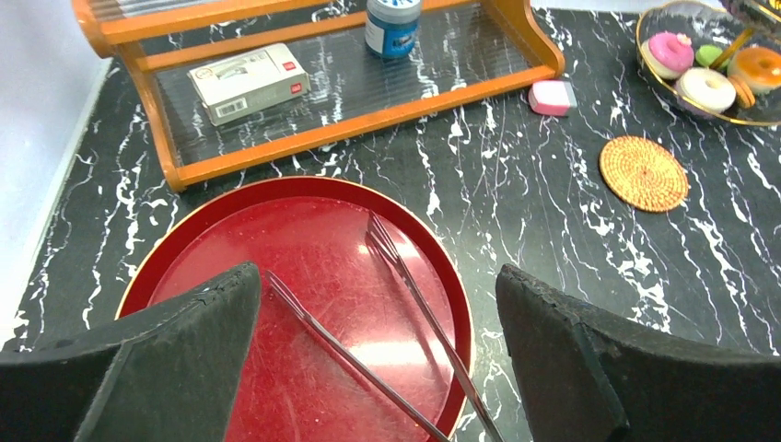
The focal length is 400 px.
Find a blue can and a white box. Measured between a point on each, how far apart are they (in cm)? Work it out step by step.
Blue can: at (391, 23), depth ≈ 46.1 cm
White box: at (248, 83), depth ≈ 41.8 cm
Difference across the image ≈ 17.5 cm
Depth difference = 46.1 - 41.8 = 4.3 cm
Total distance = √(difference across the image² + depth difference²) = √(17.5² + 4.3²) = 18.0 cm
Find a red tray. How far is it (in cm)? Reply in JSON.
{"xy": [230, 215], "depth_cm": 39.9}
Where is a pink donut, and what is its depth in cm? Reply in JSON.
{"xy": [670, 52], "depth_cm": 53.3}
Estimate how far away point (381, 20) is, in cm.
46.1
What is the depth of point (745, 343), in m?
0.393
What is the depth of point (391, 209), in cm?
40.3
